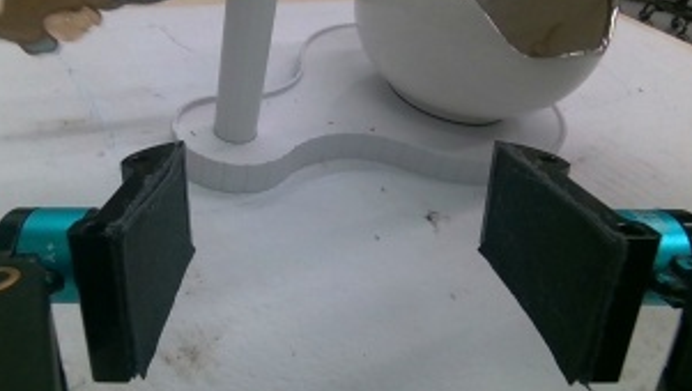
Input: Check whether the camera can see a white bowl. True or false?
Output: true
